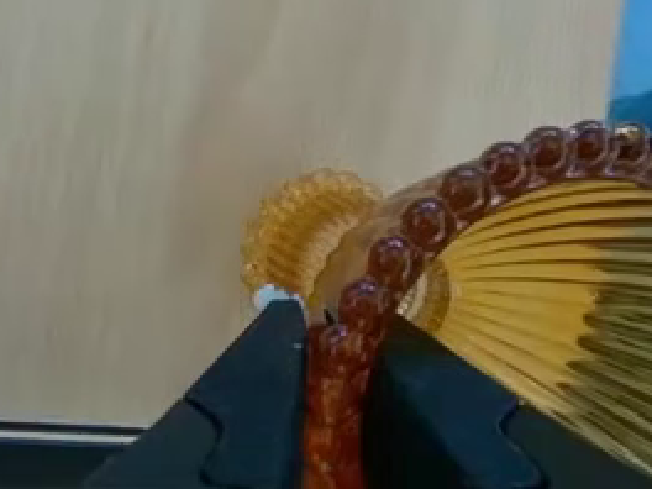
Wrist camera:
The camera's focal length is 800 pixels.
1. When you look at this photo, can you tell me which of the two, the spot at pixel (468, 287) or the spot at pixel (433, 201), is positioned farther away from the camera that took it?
The spot at pixel (468, 287)
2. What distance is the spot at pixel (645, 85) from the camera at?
About 58.9 in
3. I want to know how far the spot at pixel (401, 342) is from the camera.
About 3.6 in
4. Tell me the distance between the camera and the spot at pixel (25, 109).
About 6.4 in
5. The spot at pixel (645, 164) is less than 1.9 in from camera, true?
No
